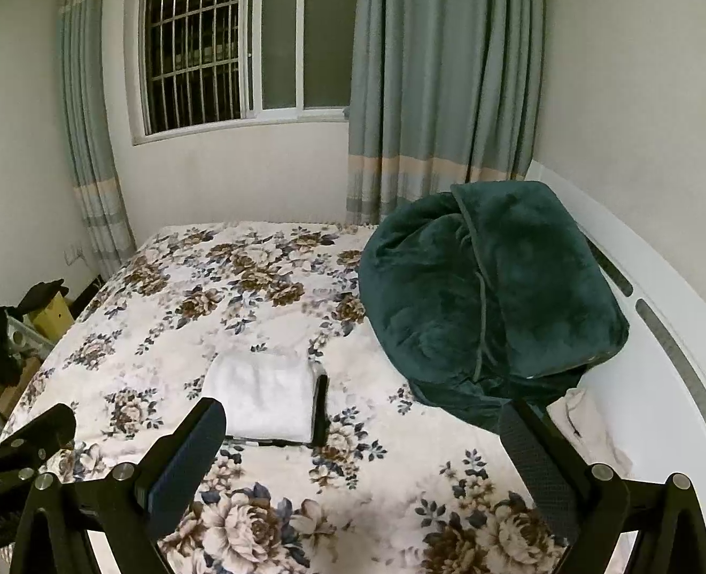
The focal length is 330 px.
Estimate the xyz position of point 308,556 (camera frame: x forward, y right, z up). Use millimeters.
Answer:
(486, -95, -526)

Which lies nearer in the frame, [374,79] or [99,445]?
[99,445]

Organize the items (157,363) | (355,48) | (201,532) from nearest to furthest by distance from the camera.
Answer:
(201,532) → (157,363) → (355,48)

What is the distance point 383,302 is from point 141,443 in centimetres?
77.3

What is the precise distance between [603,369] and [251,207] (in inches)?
68.42

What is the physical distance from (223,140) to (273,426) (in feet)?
4.761

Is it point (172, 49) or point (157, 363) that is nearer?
point (157, 363)

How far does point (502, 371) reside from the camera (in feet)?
2.609

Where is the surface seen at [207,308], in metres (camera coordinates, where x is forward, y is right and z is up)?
(1.042, -0.492, -0.067)

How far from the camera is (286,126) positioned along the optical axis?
4.823 ft

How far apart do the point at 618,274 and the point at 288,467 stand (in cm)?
99.9

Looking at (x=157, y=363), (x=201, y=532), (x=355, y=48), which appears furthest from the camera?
(x=355, y=48)

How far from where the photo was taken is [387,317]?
0.931m

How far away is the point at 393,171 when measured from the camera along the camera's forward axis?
1525mm

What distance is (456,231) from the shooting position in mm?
977

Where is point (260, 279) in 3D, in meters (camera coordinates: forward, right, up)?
(1.178, -0.340, 0.028)

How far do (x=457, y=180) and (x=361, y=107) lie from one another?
0.568 meters

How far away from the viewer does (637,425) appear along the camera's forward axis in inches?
20.38

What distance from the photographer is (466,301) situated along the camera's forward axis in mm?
876

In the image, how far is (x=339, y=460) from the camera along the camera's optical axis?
671 millimetres

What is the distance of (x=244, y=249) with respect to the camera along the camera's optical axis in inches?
52.56

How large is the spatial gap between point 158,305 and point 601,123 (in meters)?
1.671
